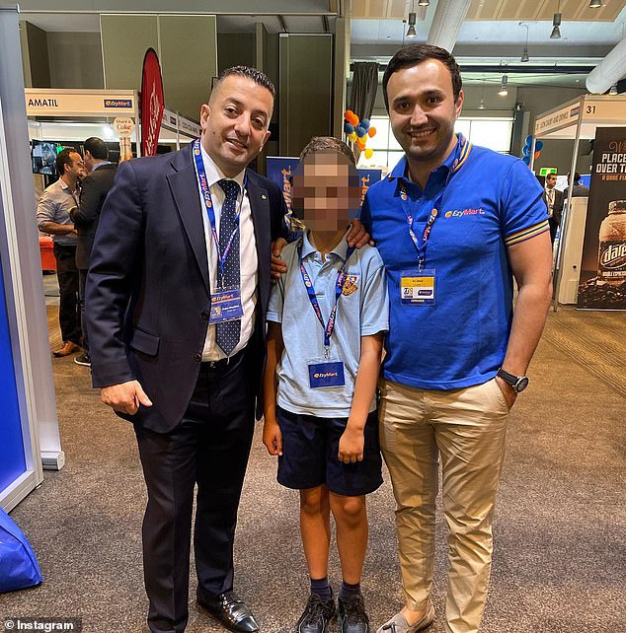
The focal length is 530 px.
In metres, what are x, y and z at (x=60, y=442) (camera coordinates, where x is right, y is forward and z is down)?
(-1.42, 3.00, 0.71)

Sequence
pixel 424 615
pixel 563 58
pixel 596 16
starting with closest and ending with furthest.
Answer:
1. pixel 424 615
2. pixel 596 16
3. pixel 563 58

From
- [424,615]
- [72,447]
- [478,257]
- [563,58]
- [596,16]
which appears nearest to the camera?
[478,257]

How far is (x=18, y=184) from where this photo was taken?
2.44 metres

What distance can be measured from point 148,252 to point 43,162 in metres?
7.54

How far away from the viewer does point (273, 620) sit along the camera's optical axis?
1731 millimetres

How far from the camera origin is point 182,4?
814 cm

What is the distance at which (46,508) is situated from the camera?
2.38m

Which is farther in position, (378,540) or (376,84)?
(376,84)

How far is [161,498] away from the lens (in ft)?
4.79

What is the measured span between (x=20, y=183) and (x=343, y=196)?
1.80 metres

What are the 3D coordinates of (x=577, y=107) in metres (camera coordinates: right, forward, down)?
(3.19, 6.42, -2.52)

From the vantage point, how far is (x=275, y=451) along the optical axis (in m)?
1.55

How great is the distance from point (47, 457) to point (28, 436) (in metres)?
0.28

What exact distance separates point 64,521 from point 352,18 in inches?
357

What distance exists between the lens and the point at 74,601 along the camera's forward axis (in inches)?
70.6

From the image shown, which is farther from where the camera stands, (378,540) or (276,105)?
(276,105)

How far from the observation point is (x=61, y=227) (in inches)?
172

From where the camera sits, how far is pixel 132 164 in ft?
4.36

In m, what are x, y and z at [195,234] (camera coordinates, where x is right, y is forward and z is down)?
(-0.29, 1.33, -0.21)

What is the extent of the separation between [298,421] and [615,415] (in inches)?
114

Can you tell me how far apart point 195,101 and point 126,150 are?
3.75 meters
